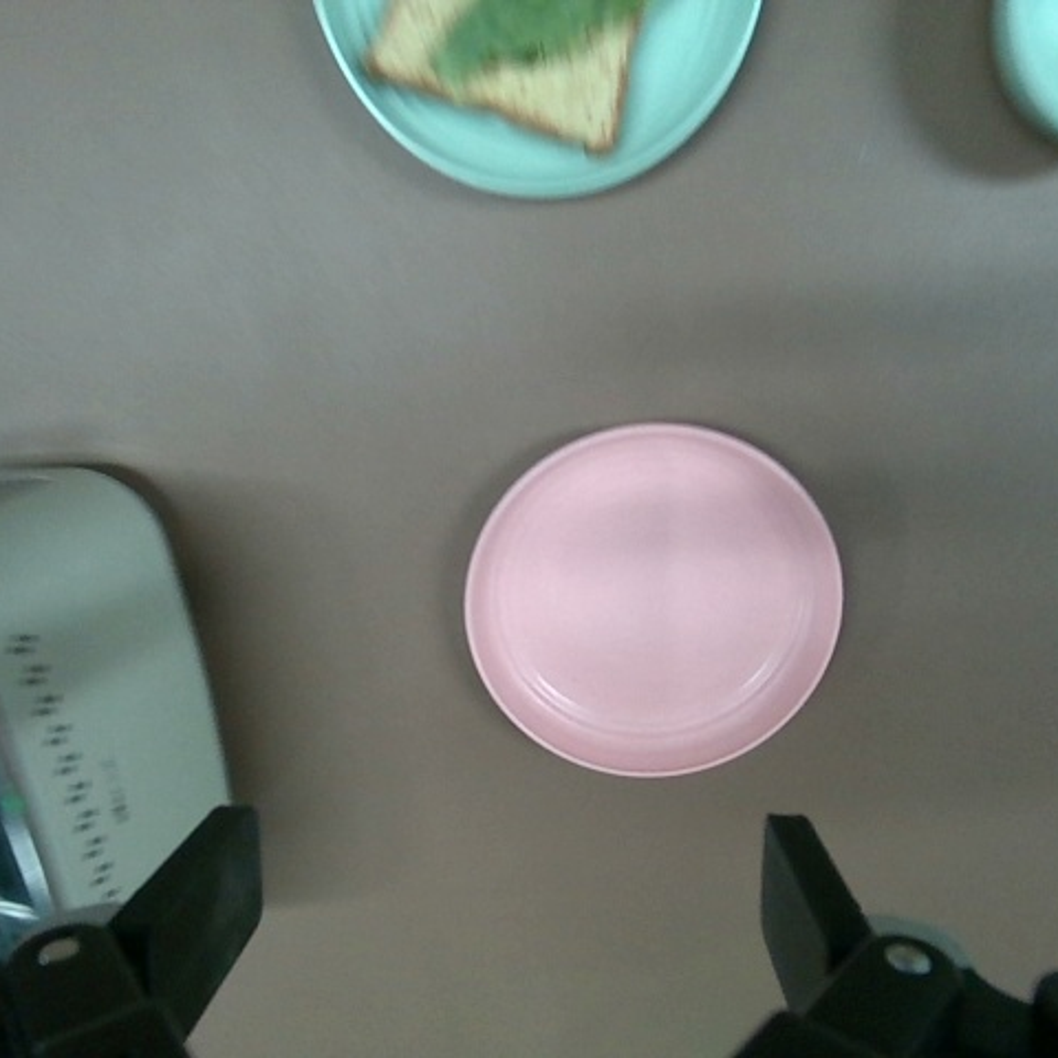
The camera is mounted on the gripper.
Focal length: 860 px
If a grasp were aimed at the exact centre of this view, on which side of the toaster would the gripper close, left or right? right
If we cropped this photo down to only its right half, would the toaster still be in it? no
